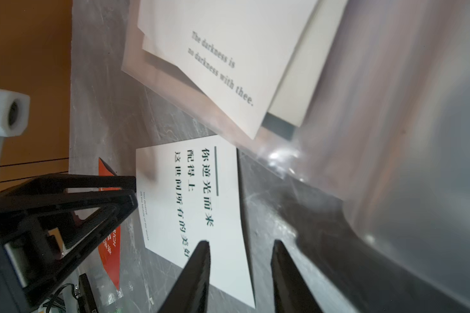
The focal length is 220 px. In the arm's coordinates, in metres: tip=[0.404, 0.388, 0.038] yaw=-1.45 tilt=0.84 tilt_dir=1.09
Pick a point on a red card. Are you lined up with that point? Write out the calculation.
Red card: pixel (109, 249)
Going straight down, the gripper lands at: (270, 233)
Gap right in the picture ≈ -0.265 m
Gap up in the picture ≈ -0.109 m
Picture right, in the arm's axes = (cos(yaw), sin(yaw)) = (cos(-1.45), sin(-1.45)) = (0.121, -0.993)
Picture up, in the arm's axes = (-sin(yaw), cos(yaw)) = (0.993, 0.121)
Move = gap right · picture right + gap up · picture up = -0.265 · (0.121, -0.993) + (-0.109) · (0.993, 0.121) = (-0.140, 0.250) m
New position = tip + move = (0.404, 0.388) + (-0.140, 0.250) = (0.264, 0.638) m
Length of the move = √((-0.140)² + 0.250²) = 0.287 m
Lined up (within 0.02 m)? 0.287 ≥ 0.02, so no
